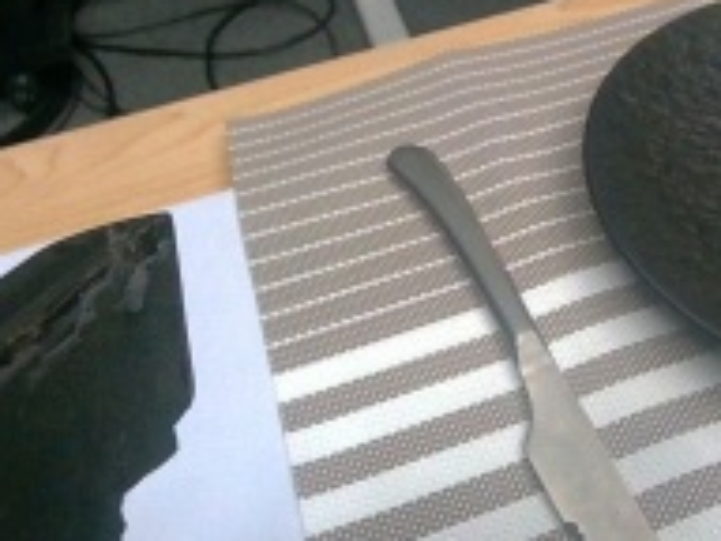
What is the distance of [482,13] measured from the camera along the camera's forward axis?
148.7 centimetres

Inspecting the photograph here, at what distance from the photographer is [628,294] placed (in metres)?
0.26

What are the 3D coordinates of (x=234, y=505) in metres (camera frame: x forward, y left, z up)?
(0.246, 0.034, -0.066)

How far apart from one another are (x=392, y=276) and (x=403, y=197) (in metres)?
0.04

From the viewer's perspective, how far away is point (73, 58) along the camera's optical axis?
5.049 ft

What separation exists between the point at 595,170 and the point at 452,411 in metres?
0.10

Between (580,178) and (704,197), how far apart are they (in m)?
0.05

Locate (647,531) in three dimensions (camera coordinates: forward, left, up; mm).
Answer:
(212, -77, -70)

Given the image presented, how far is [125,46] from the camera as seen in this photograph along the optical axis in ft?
5.31

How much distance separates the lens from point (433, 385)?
0.26 metres

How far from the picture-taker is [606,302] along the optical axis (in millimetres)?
262

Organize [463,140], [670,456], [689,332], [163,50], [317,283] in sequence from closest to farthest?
[670,456] → [689,332] → [317,283] → [463,140] → [163,50]

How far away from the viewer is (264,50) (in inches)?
60.69

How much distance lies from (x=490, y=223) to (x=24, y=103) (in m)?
1.33

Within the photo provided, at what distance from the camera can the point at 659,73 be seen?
0.30 metres

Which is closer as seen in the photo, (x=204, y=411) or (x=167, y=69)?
(x=204, y=411)

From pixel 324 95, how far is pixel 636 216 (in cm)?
18.1

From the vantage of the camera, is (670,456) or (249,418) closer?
(670,456)

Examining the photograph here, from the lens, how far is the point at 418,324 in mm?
273

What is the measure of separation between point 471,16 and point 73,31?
77.3 centimetres

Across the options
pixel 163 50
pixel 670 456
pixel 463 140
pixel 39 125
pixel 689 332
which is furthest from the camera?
pixel 163 50

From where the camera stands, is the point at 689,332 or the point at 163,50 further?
the point at 163,50

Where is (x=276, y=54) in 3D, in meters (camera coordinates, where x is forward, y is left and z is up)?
(1.524, 0.149, 0.396)
